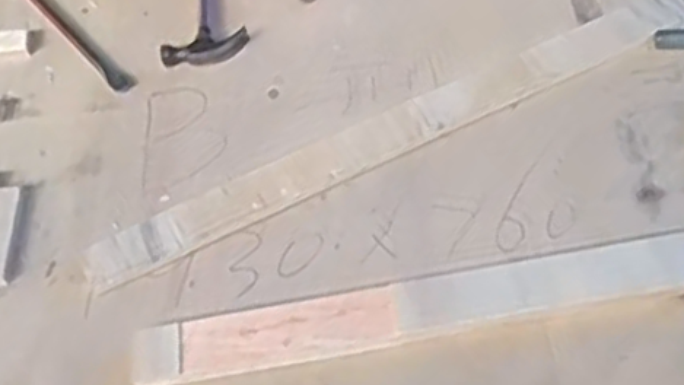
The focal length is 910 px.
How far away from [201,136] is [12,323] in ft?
0.871

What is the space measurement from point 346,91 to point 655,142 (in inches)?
12.92

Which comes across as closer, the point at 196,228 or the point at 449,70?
the point at 196,228

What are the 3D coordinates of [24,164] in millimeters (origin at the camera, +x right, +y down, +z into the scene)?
(-332, -30, 970)

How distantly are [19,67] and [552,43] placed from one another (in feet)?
1.962

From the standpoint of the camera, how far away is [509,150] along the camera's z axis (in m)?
0.910

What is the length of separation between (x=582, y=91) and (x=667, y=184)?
0.141 meters

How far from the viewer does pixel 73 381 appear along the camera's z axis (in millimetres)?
812

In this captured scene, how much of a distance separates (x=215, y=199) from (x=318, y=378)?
0.222 m

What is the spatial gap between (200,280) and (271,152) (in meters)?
0.166

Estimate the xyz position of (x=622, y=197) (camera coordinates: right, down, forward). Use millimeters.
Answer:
(274, 5, 876)

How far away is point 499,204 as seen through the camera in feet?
2.870

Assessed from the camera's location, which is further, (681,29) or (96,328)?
(681,29)

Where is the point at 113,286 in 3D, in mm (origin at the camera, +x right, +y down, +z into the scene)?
(-214, 88, 864)

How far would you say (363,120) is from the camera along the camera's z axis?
36.88 inches

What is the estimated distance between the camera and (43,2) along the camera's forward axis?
1120mm

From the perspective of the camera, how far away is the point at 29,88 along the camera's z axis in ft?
3.392

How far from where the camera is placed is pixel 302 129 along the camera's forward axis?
0.970m

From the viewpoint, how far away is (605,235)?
0.843 meters

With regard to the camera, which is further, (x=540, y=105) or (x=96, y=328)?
(x=540, y=105)

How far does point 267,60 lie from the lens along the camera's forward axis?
1.021 meters
